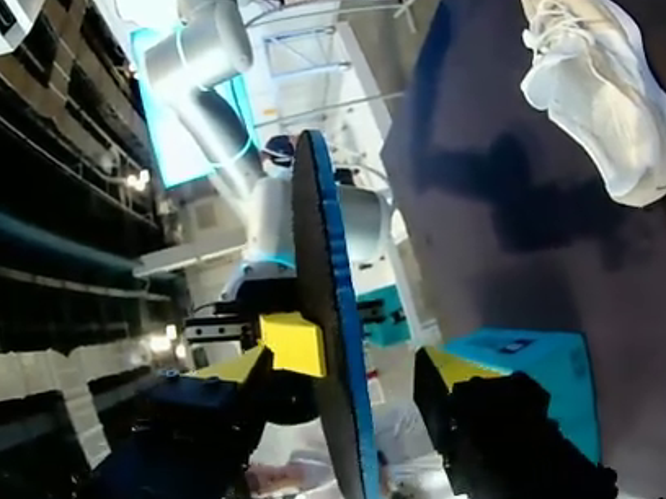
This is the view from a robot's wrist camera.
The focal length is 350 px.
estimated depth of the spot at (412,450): 1271 millimetres
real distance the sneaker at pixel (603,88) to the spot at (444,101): 429 millimetres
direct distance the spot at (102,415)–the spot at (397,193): 6027 millimetres
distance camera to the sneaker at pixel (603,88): 256 millimetres
